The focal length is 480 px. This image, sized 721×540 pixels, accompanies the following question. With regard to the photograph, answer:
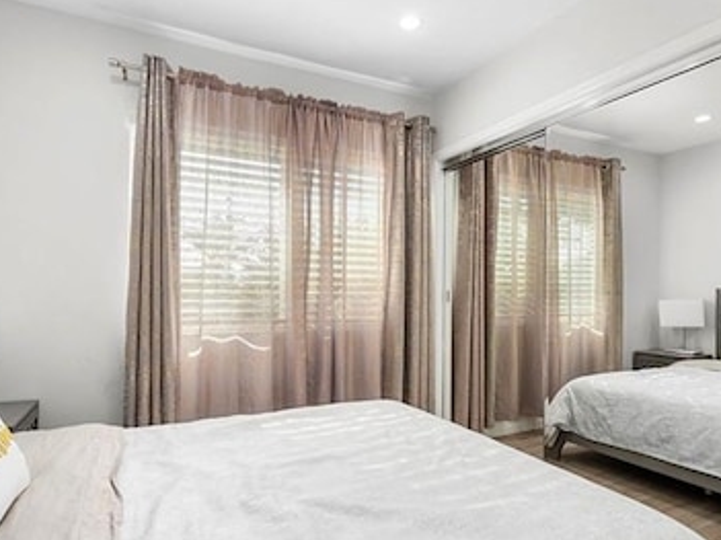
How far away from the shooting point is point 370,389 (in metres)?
3.26

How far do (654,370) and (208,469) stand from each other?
6.74 feet

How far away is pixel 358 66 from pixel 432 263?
148 centimetres

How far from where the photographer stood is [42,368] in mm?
2529

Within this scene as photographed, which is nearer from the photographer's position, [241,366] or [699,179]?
[699,179]

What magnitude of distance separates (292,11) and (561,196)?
1.85m

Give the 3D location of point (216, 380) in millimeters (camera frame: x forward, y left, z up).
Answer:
(2873, 888, -686)

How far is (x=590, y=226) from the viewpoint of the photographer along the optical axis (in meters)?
2.70

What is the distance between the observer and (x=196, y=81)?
2871mm

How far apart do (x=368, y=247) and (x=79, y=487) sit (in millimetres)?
2408

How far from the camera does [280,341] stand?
305cm

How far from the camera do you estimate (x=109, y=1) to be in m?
2.57

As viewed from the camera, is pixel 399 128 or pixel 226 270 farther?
pixel 399 128

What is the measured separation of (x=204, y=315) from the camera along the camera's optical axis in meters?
2.85

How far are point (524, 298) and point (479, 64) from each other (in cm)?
159

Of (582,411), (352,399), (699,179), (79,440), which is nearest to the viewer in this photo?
(79,440)

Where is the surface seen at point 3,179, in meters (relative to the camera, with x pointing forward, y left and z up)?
(2.49, 1.90, 0.47)

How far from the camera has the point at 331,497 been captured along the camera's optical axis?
1264mm

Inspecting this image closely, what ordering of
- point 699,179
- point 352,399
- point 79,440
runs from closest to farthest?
point 79,440 < point 699,179 < point 352,399

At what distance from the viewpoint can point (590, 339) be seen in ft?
8.79

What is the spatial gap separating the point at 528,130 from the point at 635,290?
1.16 m

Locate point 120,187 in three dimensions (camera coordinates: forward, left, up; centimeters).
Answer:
(275, 140, 47)

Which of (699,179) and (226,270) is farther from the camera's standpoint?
(226,270)
